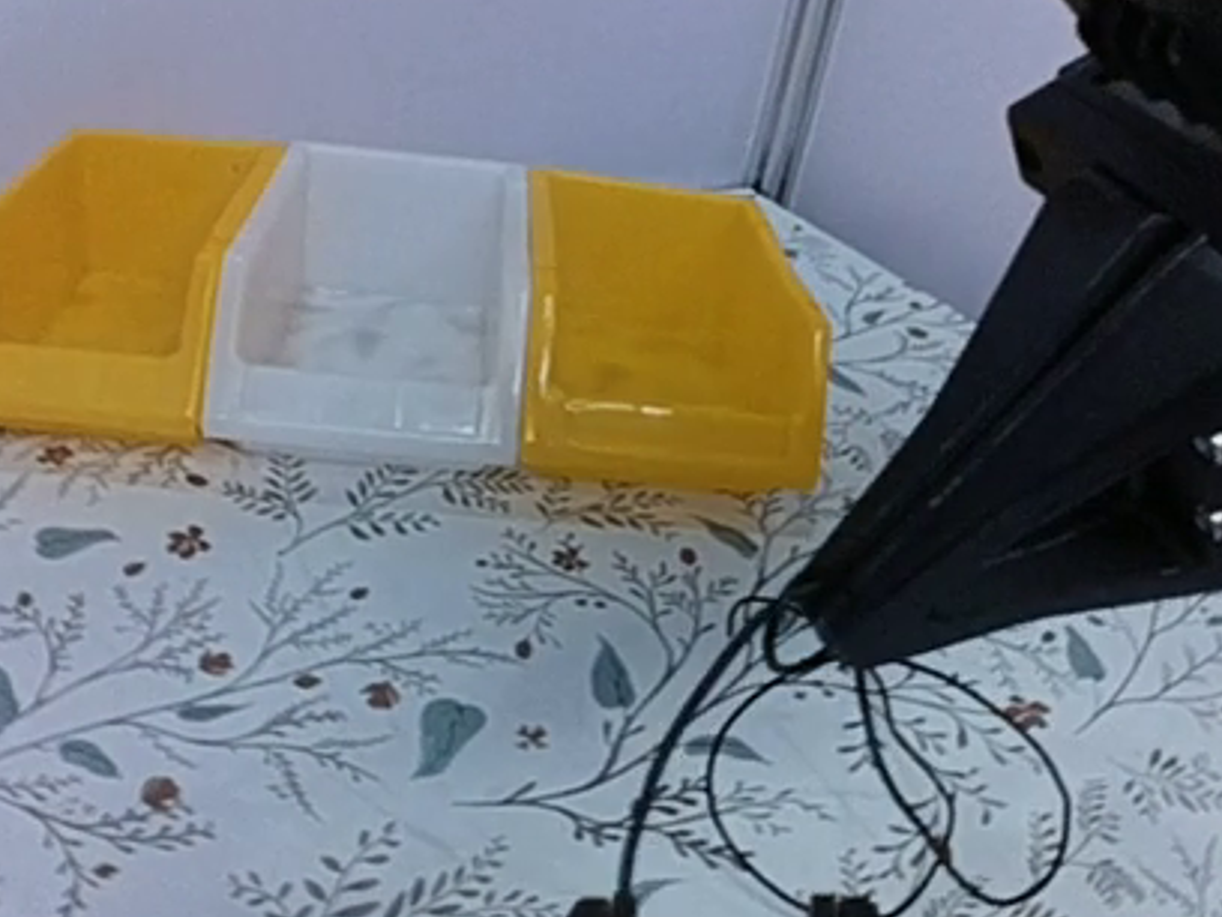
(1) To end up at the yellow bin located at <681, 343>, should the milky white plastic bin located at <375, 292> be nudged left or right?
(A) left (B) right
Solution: (B)
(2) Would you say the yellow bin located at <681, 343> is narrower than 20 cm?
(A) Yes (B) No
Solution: (A)
